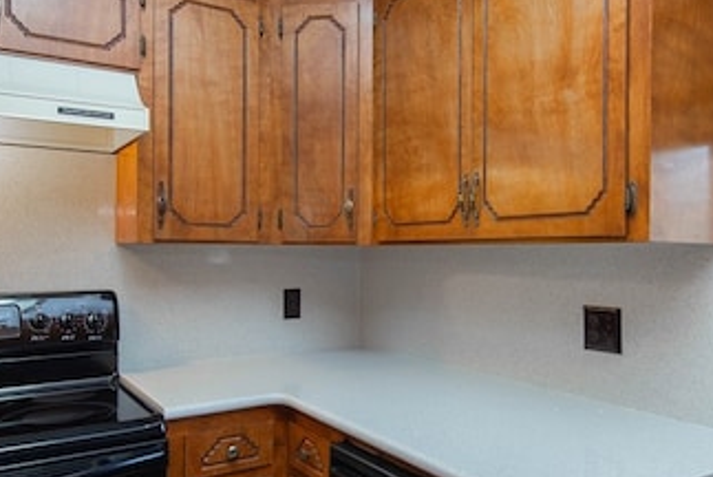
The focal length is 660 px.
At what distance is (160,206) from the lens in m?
2.01

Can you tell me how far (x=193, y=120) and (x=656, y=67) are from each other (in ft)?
4.44

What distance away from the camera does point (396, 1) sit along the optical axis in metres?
1.99

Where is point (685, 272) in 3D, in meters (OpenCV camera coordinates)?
(0.77, 0.08, 1.47)

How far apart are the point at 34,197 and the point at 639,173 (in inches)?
68.9

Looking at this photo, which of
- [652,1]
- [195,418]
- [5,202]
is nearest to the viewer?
[652,1]

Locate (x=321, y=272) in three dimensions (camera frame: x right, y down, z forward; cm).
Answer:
(-13, 14, 259)

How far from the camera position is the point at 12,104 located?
1.62m

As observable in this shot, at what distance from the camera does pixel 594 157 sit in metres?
1.34

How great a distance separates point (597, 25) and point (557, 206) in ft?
1.27

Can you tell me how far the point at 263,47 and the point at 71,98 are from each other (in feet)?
2.20

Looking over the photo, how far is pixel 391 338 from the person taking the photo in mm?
2504

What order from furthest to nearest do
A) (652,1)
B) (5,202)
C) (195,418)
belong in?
(5,202)
(195,418)
(652,1)

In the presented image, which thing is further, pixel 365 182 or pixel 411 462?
pixel 365 182

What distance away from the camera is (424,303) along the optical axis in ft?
7.66

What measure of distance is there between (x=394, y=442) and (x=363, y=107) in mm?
1106

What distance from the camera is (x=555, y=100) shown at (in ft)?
4.73

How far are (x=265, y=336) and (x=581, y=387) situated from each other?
120 centimetres

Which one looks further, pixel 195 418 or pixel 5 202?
pixel 5 202

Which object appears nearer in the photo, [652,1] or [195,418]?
[652,1]

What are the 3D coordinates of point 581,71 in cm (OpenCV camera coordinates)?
(49, -36, 137)

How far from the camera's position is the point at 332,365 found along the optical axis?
7.37 ft

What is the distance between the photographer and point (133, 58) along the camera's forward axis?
1969 mm
